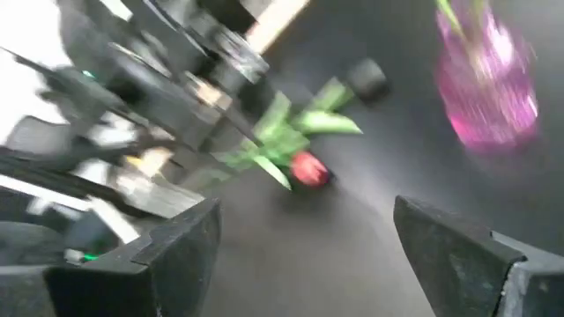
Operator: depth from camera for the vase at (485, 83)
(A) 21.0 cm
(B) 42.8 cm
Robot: (A) 21.0 cm
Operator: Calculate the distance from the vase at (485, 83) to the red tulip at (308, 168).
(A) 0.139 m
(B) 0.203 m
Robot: (B) 0.203 m
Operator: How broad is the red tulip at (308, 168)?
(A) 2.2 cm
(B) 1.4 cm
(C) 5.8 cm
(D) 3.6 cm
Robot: (D) 3.6 cm
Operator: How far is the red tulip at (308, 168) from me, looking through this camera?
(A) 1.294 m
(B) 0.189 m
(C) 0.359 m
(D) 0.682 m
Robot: (C) 0.359 m
